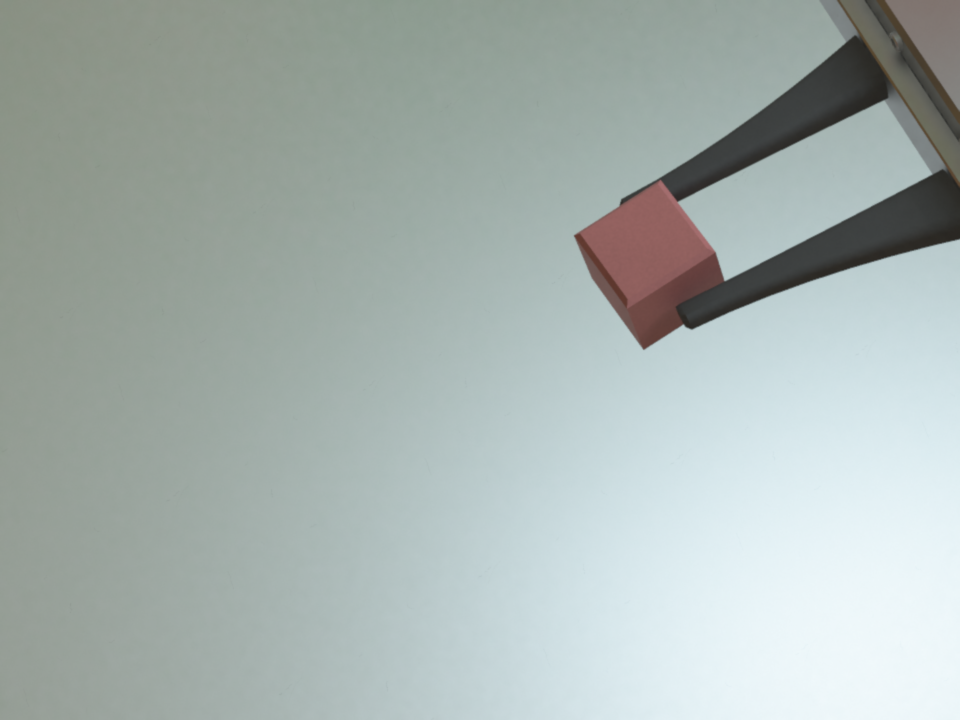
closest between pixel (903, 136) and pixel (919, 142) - Pixel (919, 142).
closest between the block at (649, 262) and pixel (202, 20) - The block at (649, 262).
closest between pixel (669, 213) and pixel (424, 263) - Pixel (669, 213).
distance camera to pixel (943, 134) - 52 cm.
